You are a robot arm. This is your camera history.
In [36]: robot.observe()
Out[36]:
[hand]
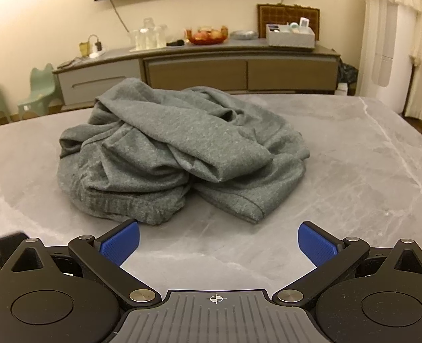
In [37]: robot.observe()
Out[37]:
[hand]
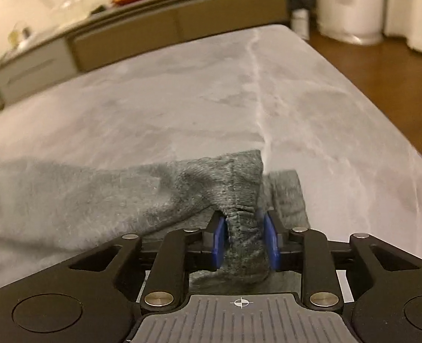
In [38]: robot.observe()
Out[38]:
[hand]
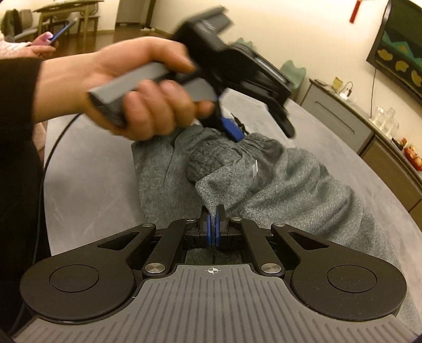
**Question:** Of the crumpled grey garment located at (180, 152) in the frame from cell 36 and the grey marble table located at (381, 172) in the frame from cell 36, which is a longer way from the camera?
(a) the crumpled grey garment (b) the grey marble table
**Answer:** b

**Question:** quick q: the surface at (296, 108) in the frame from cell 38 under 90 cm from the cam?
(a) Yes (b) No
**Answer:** a

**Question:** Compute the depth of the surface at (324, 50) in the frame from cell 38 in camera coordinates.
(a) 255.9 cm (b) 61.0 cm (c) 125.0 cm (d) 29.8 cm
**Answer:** c

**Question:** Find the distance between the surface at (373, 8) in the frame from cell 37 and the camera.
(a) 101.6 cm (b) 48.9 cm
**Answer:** a

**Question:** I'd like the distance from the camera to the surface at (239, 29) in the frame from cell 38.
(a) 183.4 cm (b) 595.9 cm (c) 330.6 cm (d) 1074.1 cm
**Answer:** a

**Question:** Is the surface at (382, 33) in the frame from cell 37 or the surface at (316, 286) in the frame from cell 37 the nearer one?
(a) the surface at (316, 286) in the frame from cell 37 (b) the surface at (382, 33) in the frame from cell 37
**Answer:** a

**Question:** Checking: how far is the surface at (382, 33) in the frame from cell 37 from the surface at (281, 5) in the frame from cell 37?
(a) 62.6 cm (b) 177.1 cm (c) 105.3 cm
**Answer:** a

